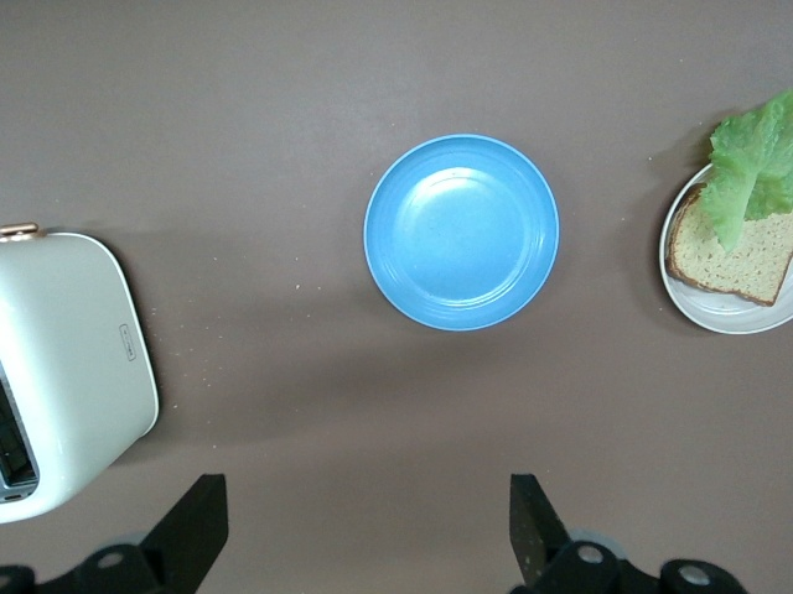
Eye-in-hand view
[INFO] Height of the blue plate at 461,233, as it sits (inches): 0.7
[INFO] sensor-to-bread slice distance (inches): 19.9
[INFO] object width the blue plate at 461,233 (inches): 7.8
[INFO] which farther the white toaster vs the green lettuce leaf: green lettuce leaf
